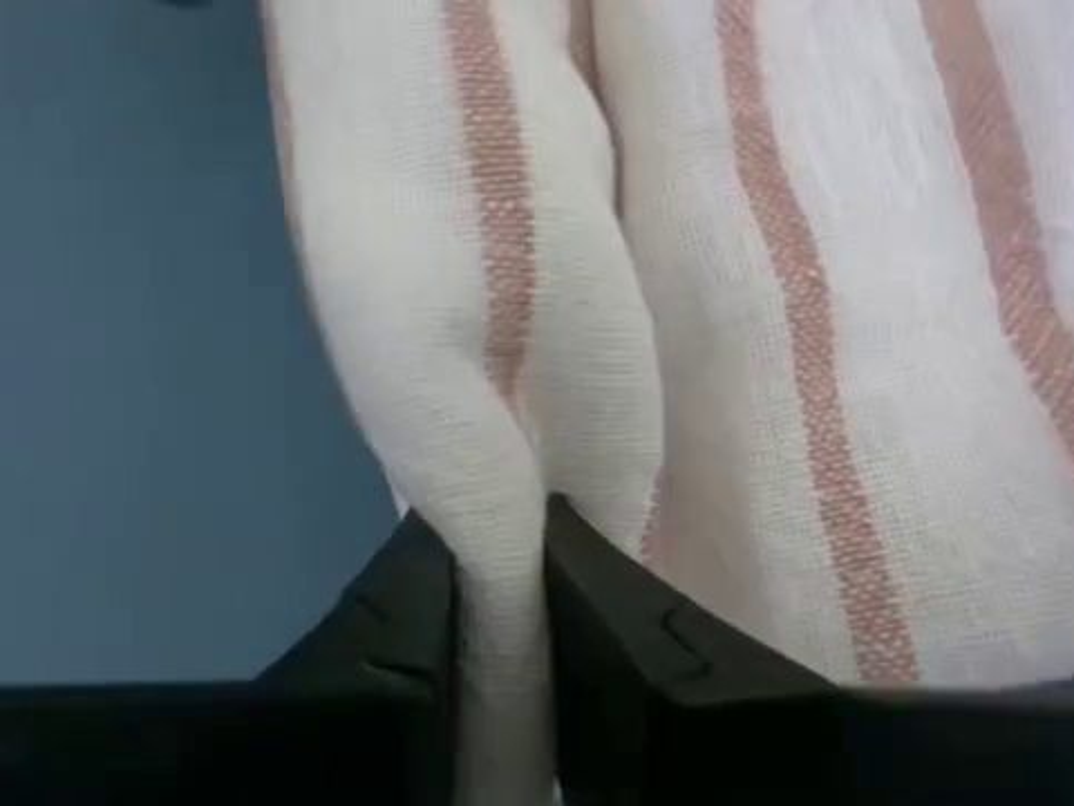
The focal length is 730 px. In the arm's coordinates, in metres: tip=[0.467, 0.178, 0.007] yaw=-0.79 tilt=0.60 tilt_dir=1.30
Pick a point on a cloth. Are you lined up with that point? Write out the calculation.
Cloth: pixel (723, 231)
Going straight down, the gripper lands at: (517, 528)
Gap right in the picture ≈ 0.035 m
Gap up in the picture ≈ 0.052 m
Picture right, in the arm's axes = (cos(yaw), sin(yaw)) = (cos(-0.79), sin(-0.79)) = (0.704, -0.710)
Picture up, in the arm's axes = (-sin(yaw), cos(yaw)) = (0.710, 0.704)
Move = gap right * picture right + gap up * picture up = 0.035 * (0.704, -0.710) + 0.052 * (0.710, 0.704) = (0.062, 0.012) m
New position = tip + move = (0.467, 0.178) + (0.062, 0.012) = (0.529, 0.190) m
Distance to move = sqrt(0.062^2 + 0.012^2) = 0.063 m
Lined up (within 0.02 m)? 0.063 >= 0.02, so no
